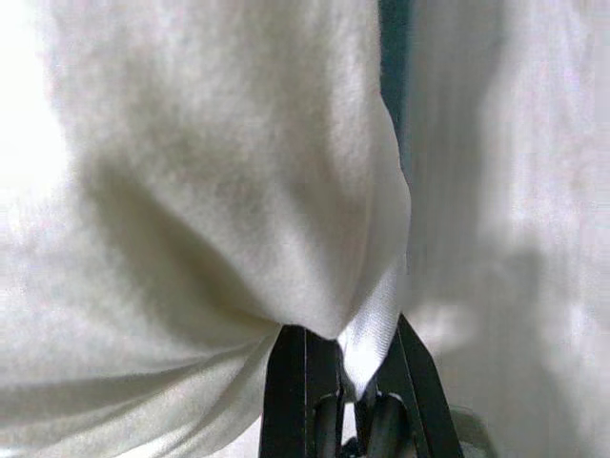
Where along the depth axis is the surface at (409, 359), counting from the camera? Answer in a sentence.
The surface at (409, 359) lies at roughly 74 millimetres from the camera.
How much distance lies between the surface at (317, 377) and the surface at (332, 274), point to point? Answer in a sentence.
Going straight from the surface at (317, 377) to the surface at (332, 274) covers 24 millimetres.
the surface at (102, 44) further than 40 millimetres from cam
yep
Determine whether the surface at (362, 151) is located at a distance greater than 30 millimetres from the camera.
yep
